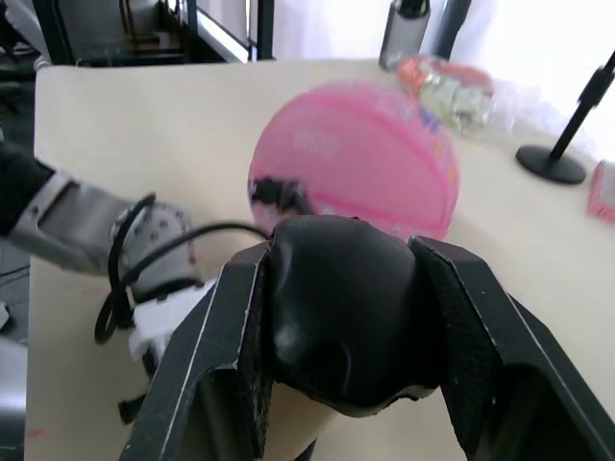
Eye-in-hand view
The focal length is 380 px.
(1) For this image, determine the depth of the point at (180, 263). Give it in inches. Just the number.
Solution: 10.5
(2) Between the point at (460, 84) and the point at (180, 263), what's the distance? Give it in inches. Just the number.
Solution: 23.5
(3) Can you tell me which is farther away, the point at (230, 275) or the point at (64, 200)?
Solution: point at (64, 200)
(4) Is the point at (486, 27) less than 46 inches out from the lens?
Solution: Yes.
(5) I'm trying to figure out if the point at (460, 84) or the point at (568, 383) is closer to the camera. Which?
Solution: point at (568, 383)
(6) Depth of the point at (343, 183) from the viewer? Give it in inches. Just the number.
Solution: 10.3
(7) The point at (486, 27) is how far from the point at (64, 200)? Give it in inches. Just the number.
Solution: 38.8
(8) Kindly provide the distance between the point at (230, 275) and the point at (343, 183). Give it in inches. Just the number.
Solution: 7.7
